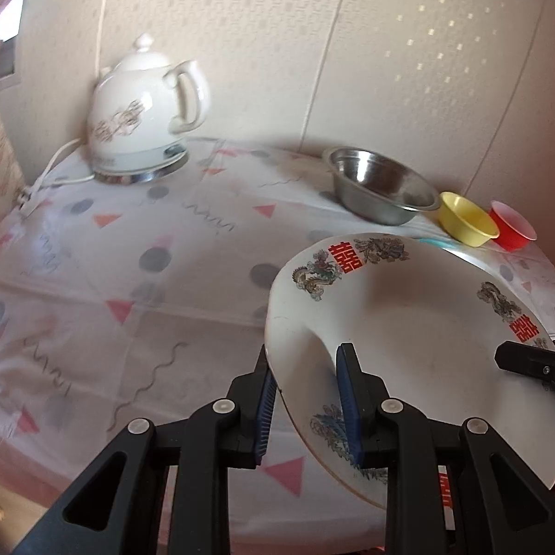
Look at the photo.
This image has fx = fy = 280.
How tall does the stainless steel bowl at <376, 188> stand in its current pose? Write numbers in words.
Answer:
Fifty millimetres
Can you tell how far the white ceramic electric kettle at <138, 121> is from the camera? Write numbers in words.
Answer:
Two hundred fifty-five millimetres
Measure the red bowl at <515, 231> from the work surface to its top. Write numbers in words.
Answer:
Forty-nine millimetres
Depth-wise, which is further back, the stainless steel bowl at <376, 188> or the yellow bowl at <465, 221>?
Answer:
The stainless steel bowl
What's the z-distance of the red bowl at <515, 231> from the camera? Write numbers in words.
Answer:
Three hundred ninety-two millimetres
